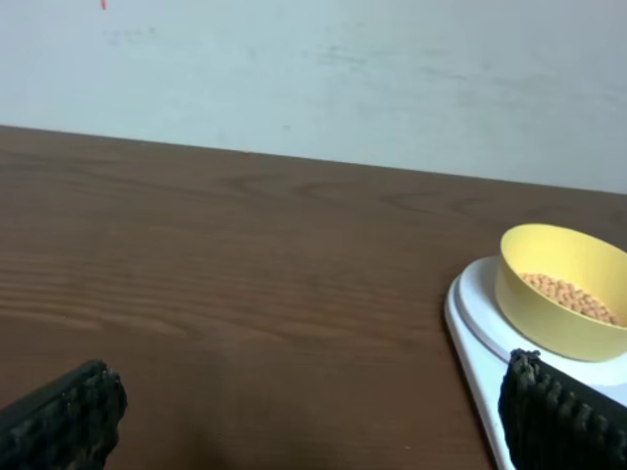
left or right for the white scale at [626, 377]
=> I'd say right.
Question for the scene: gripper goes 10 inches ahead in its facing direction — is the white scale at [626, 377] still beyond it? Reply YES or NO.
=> NO
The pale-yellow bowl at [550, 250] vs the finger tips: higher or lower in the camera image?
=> In the camera image, the pale-yellow bowl at [550, 250] appears higher than the finger tips.
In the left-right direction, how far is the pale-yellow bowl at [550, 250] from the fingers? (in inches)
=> Best guess: 7.8 inches right.
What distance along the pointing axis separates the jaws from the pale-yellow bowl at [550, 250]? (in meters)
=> Looks like 0.243 meters.
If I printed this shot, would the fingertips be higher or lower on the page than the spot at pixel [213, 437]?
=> In the shot, the fingertips appear higher than the spot at pixel [213, 437].
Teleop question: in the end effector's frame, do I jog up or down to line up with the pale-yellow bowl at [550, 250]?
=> Move down.
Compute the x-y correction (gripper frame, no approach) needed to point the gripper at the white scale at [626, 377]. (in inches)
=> The gripper should go 8.7 inches right and 5.8 inches down.
